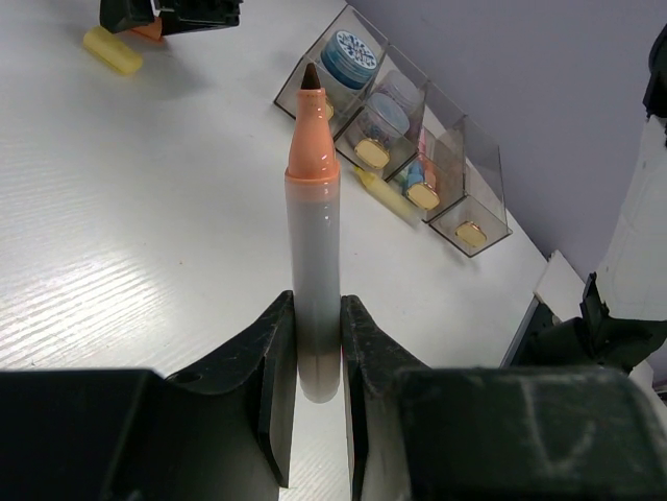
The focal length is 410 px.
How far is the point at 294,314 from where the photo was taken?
4.88 inches

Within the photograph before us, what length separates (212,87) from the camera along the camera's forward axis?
0.398 metres

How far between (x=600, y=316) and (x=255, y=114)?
1.353 feet

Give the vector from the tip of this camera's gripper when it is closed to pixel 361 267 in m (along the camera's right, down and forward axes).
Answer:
(0.030, -0.005, 0.249)

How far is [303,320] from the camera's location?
4.43 inches

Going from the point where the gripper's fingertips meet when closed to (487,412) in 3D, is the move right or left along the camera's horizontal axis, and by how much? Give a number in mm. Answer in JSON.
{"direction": "right", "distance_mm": 18}

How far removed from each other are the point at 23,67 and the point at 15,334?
19.9 cm

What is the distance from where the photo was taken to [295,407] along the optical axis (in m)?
0.088

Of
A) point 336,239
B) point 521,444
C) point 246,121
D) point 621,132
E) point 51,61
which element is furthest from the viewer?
point 621,132

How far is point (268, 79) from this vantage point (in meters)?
0.464

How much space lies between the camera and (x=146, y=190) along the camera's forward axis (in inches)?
11.71

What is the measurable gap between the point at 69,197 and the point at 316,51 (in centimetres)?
31.3

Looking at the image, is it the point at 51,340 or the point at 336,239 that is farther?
the point at 51,340

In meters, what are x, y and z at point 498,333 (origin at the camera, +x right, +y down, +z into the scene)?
(0.195, 0.092, 0.489)

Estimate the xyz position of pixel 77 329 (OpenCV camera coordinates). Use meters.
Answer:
(-0.146, 0.041, 0.227)

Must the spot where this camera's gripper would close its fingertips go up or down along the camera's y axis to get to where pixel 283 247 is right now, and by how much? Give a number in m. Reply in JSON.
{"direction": "up", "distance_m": 0.024}

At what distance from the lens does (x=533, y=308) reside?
1.874 feet

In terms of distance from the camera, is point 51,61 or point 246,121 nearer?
point 51,61

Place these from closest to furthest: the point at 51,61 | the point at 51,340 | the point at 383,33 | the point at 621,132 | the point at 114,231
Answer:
the point at 51,340 < the point at 114,231 < the point at 51,61 < the point at 621,132 < the point at 383,33

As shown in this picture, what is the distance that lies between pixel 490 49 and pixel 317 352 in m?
0.723

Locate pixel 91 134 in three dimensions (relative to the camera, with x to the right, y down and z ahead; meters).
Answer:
(-0.178, -0.089, 0.293)

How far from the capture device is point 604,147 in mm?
639

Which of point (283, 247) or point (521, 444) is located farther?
point (283, 247)

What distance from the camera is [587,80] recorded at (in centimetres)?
62.2

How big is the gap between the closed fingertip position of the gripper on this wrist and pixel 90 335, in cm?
15.9

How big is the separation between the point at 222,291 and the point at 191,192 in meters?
0.086
